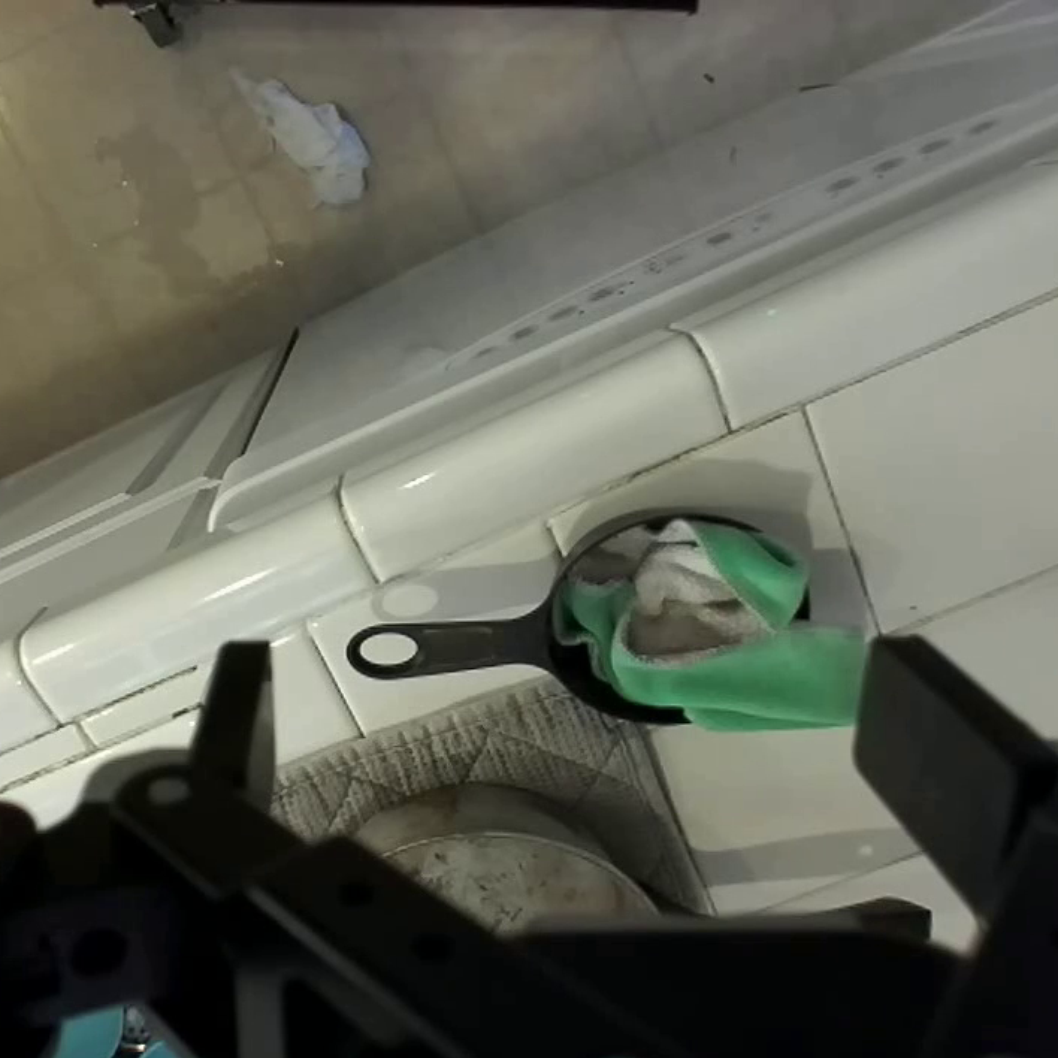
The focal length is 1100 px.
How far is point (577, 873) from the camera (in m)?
0.44
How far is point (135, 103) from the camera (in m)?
1.29
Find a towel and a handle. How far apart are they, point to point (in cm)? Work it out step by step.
Towel: pixel (682, 595), depth ~ 45.8 cm
Handle: pixel (456, 644), depth ~ 46.9 cm
Offset in the image plane ~ 9.6 cm
Depth offset = 46.9 - 45.8 = 1.1 cm
Total distance = sqrt(offset in the image plane**2 + depth offset**2) = sqrt(9.6**2 + 1.1**2) = 9.7 cm
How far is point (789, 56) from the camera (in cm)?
125.0
